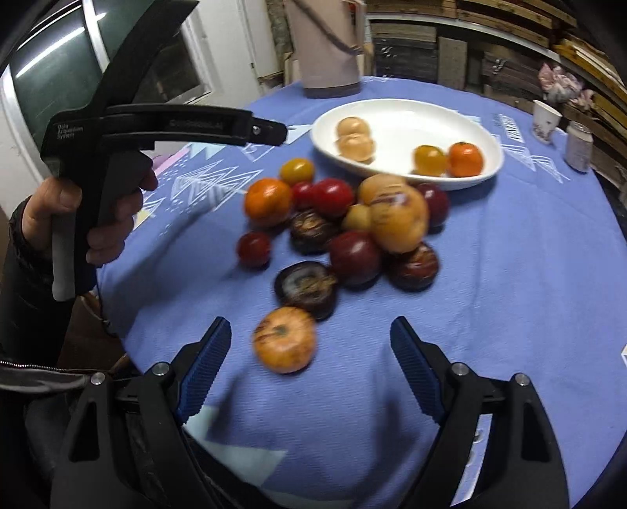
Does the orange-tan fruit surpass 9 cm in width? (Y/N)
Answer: N.
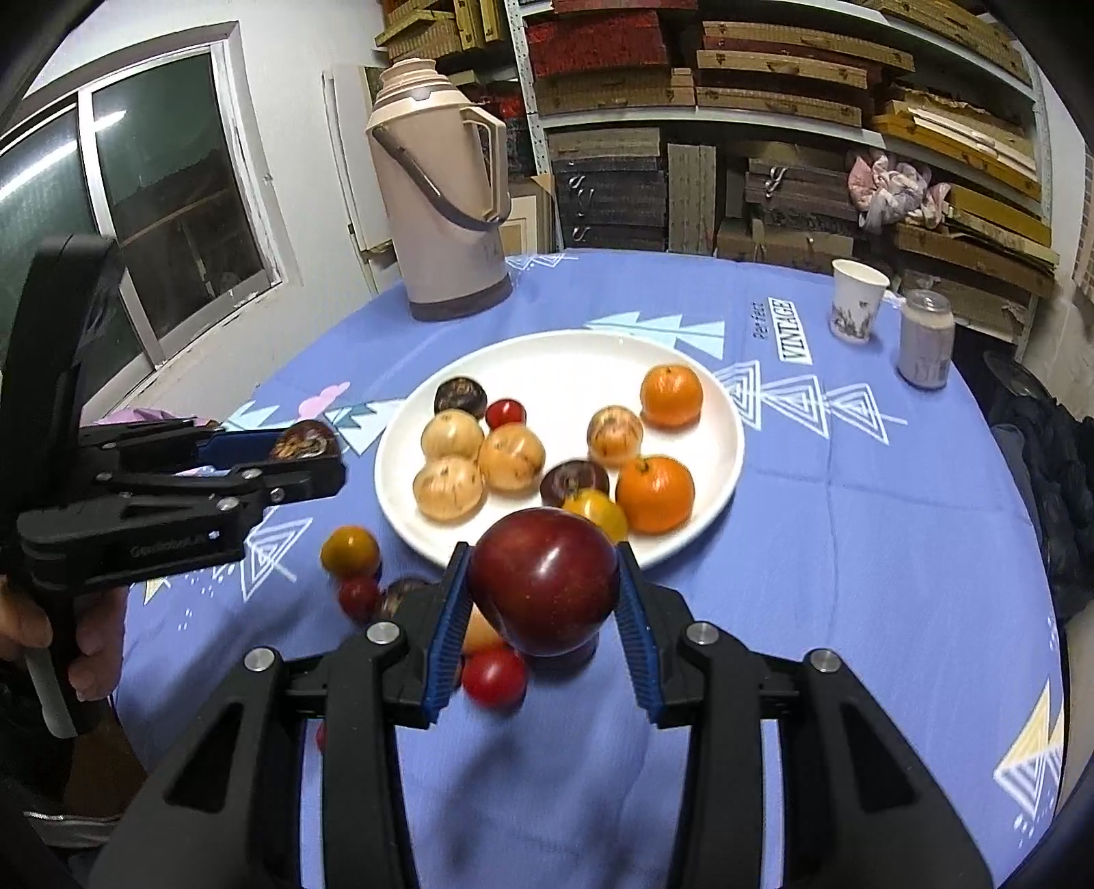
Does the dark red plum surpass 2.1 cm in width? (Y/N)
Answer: Y.
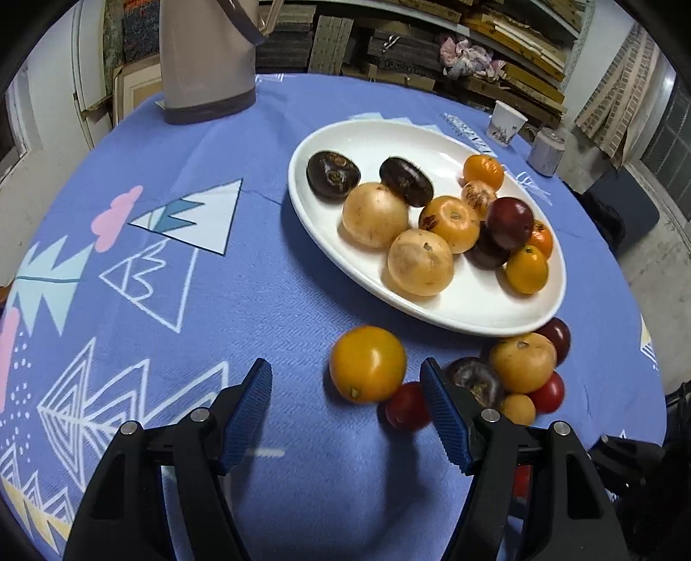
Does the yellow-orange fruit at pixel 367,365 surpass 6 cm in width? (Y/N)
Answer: N.
